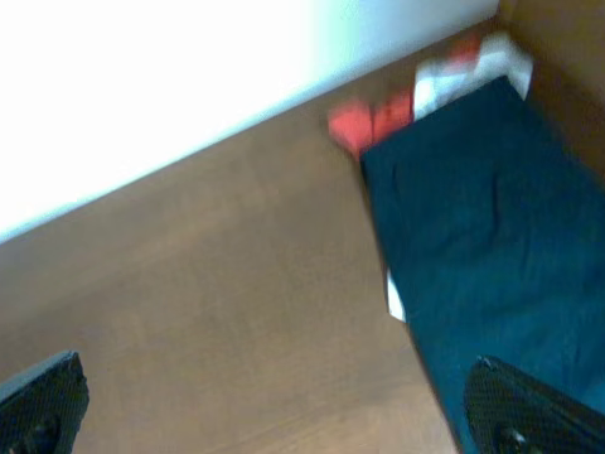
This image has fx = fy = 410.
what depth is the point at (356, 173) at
~54.5 centimeters
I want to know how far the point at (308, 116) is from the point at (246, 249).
~21.8 centimeters
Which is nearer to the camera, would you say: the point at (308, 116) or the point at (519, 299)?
the point at (519, 299)
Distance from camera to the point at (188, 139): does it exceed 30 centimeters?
yep
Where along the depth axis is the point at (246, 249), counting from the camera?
~51.9 centimeters
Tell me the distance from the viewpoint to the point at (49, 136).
~51.0 centimeters
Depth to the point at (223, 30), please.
~49.7 centimeters
